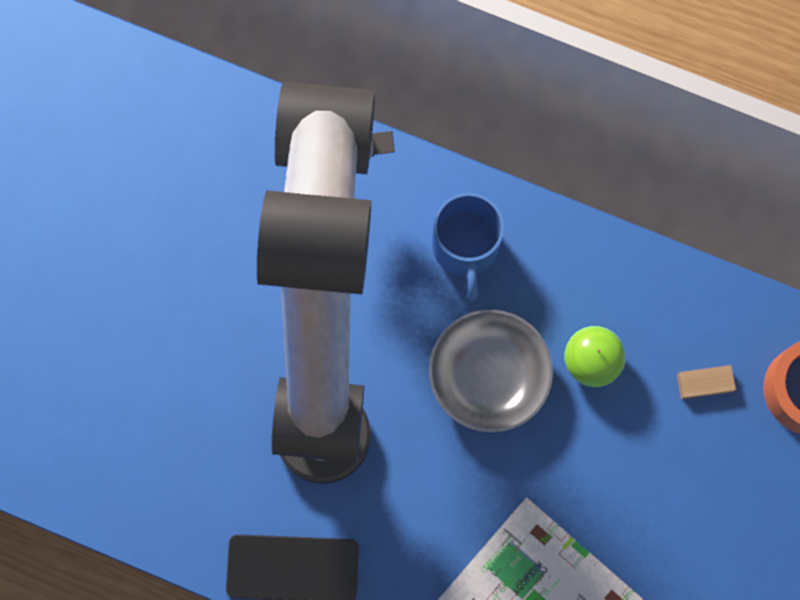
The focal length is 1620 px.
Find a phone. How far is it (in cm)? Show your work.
Position in the image: (292, 568)
Opposite edges: (227, 565), (357, 571)
Size in the image = √((357 - 227)² + (571 - 565)²) = 130 px
Real size ≈ 14.0 cm
Distance = focal length · real size / size in the image = 1620 · 14.0 / 130 = 174.5 cm
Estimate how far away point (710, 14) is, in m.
2.57
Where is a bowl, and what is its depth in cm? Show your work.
Position in the image: (490, 370)
Opposite edges: (429, 371), (552, 371)
Size in the image = 552 - 429 = 123 px
Real size ≈ 13.5 cm
Distance = focal length · real size / size in the image = 1620 · 13.5 / 123 = 177.8 cm
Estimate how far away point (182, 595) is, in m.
2.38
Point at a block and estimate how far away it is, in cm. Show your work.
Position in the image: (706, 382)
Opposite edges: (679, 385), (732, 378)
Size in the image = √((732 - 679)² + (385 - 378)²) = 53 px
Real size ≈ 5.9 cm
Distance = focal length · real size / size in the image = 1620 · 5.9 / 53 = 180.3 cm
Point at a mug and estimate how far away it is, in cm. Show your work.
Position in the image: (467, 237)
Opposite edges: (448, 271), (484, 197)
Size in the image = √((484 - 448)² + (271 - 197)²) = 82 px
Real size ≈ 9.4 cm
Distance = focal length · real size / size in the image = 1620 · 9.4 / 82 = 185.7 cm
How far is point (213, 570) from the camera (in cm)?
175.4
